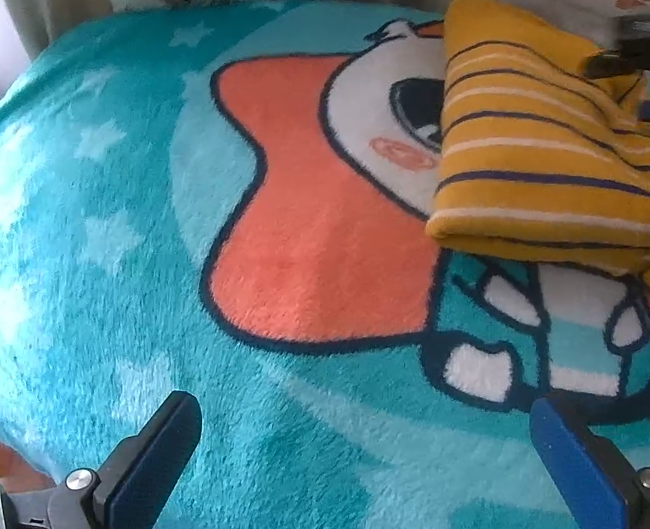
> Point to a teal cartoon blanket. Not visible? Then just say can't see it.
<130, 249>
